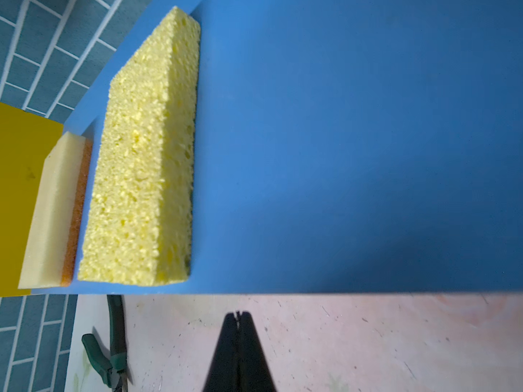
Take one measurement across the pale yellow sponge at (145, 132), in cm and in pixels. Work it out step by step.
Actual size ≈ 11.8 cm
Endpoints: (132, 284), (155, 28)
Apparent size = √((155 − 132)² + (284 − 28)²) = 257 px
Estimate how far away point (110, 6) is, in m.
0.331
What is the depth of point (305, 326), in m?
0.204
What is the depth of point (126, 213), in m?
0.109
